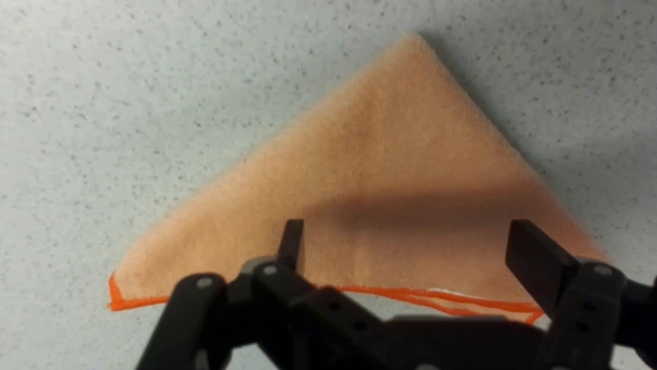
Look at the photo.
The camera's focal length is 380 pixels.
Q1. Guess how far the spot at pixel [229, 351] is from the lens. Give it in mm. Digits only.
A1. 115

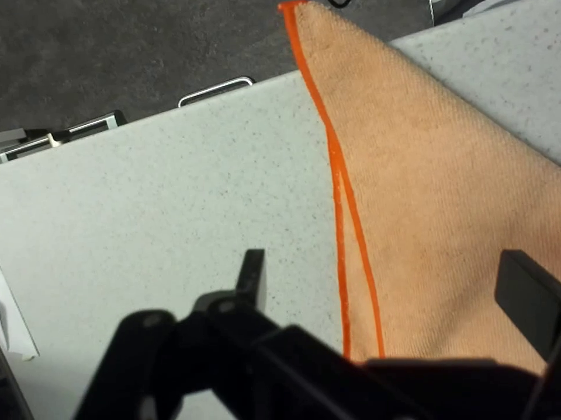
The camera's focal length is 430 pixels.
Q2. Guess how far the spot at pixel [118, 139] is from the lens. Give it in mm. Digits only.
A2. 383

